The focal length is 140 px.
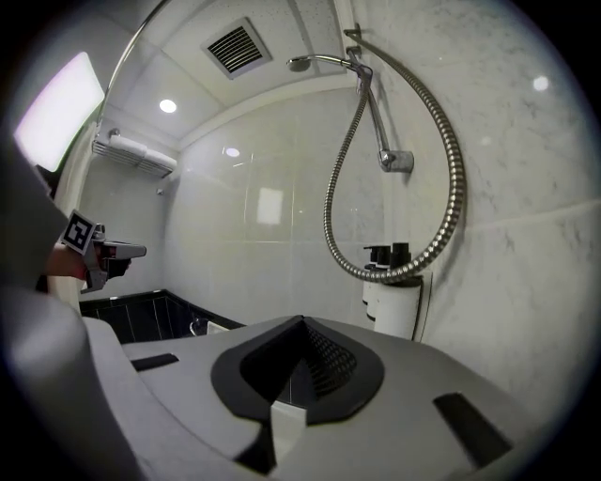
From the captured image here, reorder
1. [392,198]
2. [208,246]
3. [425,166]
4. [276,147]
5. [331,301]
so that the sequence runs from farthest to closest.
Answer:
[208,246]
[276,147]
[331,301]
[392,198]
[425,166]

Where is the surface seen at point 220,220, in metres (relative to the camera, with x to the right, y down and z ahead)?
(-0.426, -0.122, 0.664)

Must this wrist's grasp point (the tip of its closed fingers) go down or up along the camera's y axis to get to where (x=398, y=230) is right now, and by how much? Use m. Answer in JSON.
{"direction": "up", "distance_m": 0.086}

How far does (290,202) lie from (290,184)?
0.08 m

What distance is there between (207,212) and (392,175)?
871mm

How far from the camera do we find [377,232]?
451 millimetres

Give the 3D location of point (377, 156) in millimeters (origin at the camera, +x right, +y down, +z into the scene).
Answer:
(281, -333, 454)

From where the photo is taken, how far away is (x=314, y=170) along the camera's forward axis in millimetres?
526

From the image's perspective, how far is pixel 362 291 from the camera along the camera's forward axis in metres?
0.46

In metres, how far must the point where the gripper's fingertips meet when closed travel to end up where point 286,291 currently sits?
0.46

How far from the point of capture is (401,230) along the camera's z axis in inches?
11.44

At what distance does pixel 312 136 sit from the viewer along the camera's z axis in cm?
53.5

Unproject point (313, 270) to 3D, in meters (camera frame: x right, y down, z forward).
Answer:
(0.037, 0.096, 0.514)

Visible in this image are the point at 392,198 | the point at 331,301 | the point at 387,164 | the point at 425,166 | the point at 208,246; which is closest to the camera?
the point at 425,166

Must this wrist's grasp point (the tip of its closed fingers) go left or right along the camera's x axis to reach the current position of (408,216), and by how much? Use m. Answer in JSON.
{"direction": "right", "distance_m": 0.222}

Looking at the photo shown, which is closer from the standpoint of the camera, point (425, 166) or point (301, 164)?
point (425, 166)

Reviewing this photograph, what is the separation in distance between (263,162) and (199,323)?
100.7cm

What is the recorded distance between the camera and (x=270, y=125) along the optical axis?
60.5 cm

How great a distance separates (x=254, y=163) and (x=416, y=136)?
65.2 centimetres

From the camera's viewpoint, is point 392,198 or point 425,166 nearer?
point 425,166

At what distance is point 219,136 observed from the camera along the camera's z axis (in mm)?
728

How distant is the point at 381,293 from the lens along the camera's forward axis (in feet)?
0.61

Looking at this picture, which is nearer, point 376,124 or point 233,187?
point 376,124

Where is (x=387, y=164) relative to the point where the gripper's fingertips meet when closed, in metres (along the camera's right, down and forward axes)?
(0.167, -0.203, 0.119)

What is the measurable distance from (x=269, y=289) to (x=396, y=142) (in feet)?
2.11

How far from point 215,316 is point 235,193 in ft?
2.17

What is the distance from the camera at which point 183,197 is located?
31.58 inches
